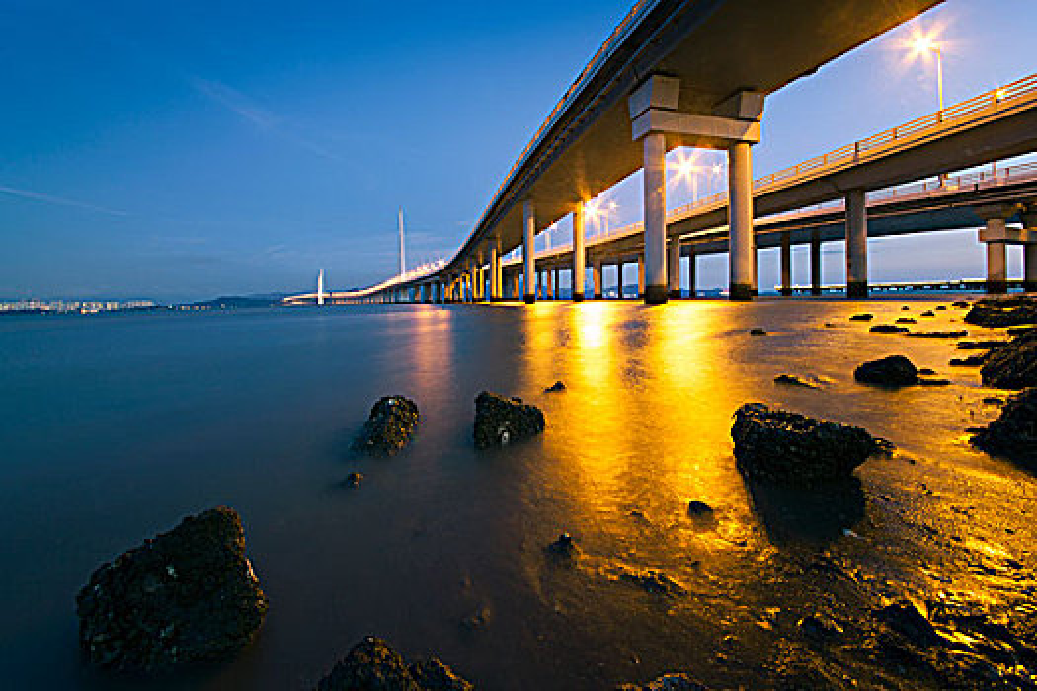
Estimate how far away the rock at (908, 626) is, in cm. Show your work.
Edge pixels: (889, 604), (933, 645)
Actual size ~ 20.2 cm
Apparent size = sqrt((933 - 889)**2 + (645 - 604)**2) = 60 px
Focal length ~ 410 px
Depth = focal length * actual size / apparent size = 410 * 20.2 / 60 = 138.0 cm
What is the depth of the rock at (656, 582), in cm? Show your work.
Edge pixels: (617, 576), (686, 592)
Actual size ~ 30.0 cm
Apparent size = sqrt((686 - 617)**2 + (592 - 576)**2) = 71 px
Depth = focal length * actual size / apparent size = 410 * 30.0 / 71 = 173.2 cm
